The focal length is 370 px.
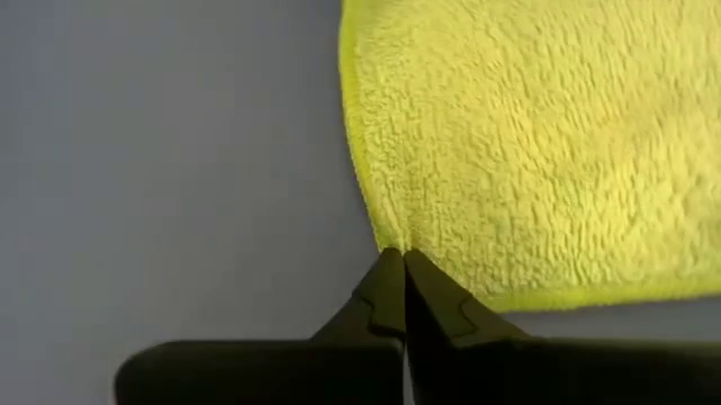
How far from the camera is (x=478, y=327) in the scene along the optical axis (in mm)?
61

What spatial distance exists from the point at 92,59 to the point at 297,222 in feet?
0.28

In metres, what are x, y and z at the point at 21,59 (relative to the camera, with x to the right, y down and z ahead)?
(-0.110, -0.047, 0.118)

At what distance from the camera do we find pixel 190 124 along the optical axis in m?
0.11

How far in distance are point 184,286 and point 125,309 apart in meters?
0.02

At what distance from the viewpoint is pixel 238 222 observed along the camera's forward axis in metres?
0.10

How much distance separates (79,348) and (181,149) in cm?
6.4

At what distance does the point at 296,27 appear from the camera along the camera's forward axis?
11.2 centimetres

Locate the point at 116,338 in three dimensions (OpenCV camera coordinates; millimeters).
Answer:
(-69, 38, 102)

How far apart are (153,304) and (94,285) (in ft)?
0.07

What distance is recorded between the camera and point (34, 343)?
0.10 meters

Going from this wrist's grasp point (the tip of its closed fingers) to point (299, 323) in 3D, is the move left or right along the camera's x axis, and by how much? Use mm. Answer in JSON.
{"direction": "left", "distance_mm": 27}

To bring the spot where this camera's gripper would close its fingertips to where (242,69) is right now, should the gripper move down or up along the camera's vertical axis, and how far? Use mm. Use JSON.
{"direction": "up", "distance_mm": 60}

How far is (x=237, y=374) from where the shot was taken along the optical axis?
35 millimetres

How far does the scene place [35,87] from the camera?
11.6cm

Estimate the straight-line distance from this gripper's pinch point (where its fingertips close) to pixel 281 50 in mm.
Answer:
75

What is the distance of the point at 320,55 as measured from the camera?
11.1 centimetres

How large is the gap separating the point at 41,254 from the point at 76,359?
0.03 m

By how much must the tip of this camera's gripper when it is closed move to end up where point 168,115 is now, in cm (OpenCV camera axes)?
(-6.9, -4.6, 0.2)

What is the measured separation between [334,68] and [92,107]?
0.08 metres

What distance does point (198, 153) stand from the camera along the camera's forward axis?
4.26 inches

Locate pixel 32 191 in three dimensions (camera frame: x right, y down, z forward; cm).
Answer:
(-10.1, -0.4, 11.1)
